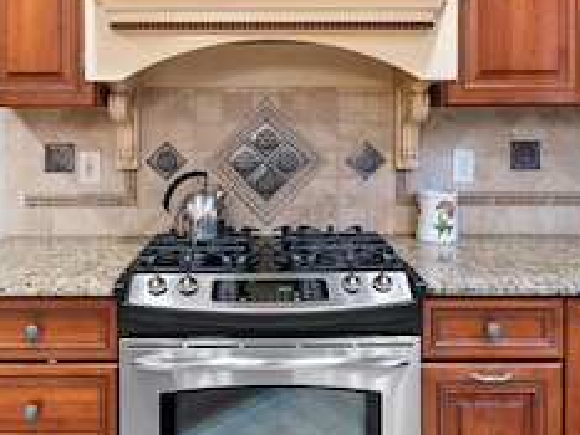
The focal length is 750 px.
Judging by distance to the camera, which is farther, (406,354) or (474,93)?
(474,93)

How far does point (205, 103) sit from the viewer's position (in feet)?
8.74

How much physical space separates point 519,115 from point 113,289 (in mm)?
1587

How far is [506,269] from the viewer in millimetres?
2170

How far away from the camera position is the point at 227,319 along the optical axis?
1.97 m

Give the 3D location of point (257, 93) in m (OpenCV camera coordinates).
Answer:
(-0.12, -0.45, 2.67)

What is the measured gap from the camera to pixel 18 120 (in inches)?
105

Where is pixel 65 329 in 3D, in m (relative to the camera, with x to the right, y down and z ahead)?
(-0.60, 0.29, 2.02)

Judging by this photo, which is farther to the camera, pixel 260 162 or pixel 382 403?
pixel 260 162

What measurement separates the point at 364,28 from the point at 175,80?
2.44ft

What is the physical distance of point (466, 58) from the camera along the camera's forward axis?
2374 mm

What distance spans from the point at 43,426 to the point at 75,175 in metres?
0.97

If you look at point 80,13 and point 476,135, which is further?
point 476,135

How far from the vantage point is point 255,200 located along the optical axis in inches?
106

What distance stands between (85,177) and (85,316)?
81cm

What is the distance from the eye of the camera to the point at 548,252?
8.02ft

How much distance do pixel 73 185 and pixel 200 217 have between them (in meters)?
0.54

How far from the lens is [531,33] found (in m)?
2.37

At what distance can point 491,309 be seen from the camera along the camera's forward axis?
2063mm

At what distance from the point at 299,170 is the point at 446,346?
0.90 metres

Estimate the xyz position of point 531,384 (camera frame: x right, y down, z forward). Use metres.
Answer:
(0.64, 0.43, 2.09)
